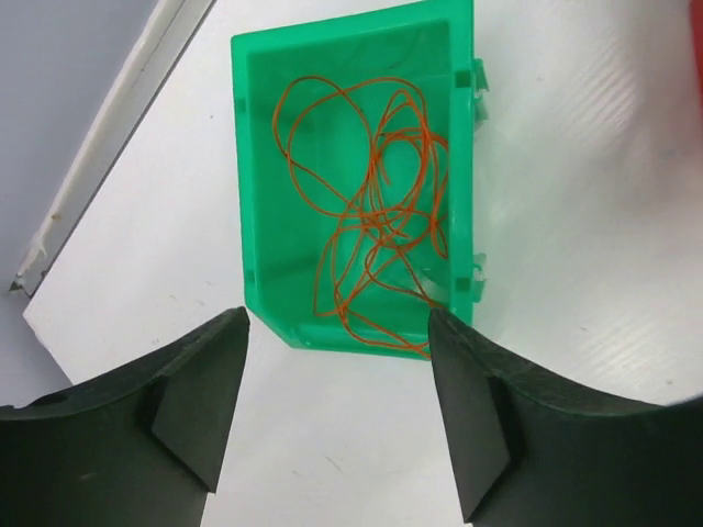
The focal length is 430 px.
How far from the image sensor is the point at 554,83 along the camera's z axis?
0.773 feet

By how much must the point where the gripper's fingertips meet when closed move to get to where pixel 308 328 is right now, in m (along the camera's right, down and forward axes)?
(-0.022, 0.020, 0.112)

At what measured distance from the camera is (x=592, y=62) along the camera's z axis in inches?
8.96

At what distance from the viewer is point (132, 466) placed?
72 mm

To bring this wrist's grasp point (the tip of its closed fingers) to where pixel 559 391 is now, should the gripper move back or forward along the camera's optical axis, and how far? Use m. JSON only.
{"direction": "back", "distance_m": 0.073}

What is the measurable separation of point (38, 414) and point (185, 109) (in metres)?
0.31

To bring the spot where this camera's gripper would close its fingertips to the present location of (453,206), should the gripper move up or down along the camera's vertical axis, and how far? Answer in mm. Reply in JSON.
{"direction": "up", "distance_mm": 44}

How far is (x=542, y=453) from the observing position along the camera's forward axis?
2.38 inches

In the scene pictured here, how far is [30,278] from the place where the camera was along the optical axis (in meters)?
0.44

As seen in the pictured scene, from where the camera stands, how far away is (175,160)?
336 millimetres

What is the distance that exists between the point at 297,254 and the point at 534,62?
0.17 m

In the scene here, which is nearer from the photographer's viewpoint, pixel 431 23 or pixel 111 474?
pixel 111 474

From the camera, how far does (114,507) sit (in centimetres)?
7.0

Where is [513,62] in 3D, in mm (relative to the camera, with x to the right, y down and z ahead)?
(90, -118, 241)

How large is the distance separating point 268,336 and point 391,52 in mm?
215

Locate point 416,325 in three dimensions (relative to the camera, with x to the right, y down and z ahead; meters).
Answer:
(0.037, 0.033, 0.256)

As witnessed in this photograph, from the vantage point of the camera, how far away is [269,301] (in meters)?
0.24

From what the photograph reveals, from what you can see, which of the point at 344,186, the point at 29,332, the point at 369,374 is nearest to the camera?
the point at 344,186

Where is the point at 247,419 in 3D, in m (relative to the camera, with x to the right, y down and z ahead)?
(-0.087, 0.123, 0.349)

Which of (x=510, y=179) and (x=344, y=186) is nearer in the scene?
(x=510, y=179)

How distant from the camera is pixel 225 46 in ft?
1.00

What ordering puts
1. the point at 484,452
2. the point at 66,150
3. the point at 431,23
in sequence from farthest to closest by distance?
the point at 66,150 → the point at 431,23 → the point at 484,452

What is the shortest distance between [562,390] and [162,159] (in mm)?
344

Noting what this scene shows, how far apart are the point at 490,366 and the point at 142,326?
14.14 inches

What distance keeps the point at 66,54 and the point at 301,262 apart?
240 mm

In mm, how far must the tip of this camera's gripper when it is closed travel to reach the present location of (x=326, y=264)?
142

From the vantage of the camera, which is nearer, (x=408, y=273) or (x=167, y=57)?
(x=408, y=273)
